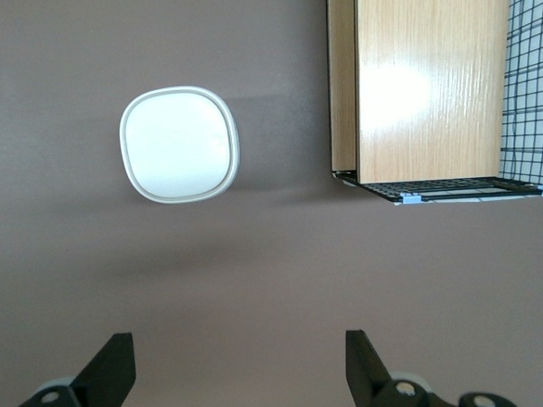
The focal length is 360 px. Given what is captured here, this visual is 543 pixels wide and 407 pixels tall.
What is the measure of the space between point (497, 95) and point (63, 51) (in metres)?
0.56

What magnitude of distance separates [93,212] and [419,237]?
20.13 inches

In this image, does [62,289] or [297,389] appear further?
[297,389]

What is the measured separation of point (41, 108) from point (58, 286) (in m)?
0.28

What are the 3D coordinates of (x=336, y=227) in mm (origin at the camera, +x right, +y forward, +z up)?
(101, 562, -38)

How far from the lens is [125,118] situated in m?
0.39

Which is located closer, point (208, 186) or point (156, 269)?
point (208, 186)

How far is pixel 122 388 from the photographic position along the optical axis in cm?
12.7

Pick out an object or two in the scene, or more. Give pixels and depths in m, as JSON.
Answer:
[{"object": "wooden box", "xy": [420, 85], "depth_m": 0.375}]

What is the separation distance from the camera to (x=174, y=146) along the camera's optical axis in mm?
400

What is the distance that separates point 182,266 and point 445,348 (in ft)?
1.51

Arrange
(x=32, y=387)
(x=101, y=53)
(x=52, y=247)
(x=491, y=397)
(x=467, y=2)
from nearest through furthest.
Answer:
1. (x=491, y=397)
2. (x=467, y=2)
3. (x=101, y=53)
4. (x=52, y=247)
5. (x=32, y=387)

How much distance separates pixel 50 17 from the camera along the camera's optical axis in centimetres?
49.6

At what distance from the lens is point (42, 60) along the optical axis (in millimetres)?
505

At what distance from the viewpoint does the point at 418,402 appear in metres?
0.09

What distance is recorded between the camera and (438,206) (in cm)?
56.2

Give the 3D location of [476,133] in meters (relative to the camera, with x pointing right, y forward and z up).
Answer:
(0.220, 0.386, 0.076)

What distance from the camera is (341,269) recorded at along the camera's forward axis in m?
0.57
